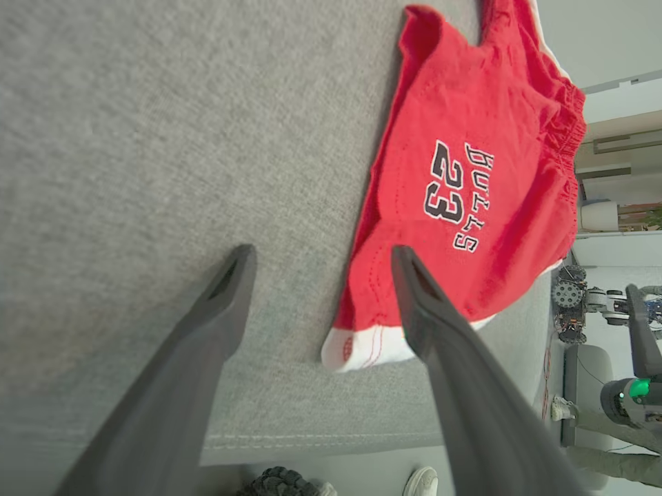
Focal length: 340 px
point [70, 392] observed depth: 8 cm
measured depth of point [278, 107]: 9 cm
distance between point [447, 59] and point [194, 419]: 15 cm
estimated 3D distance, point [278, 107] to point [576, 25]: 80 cm
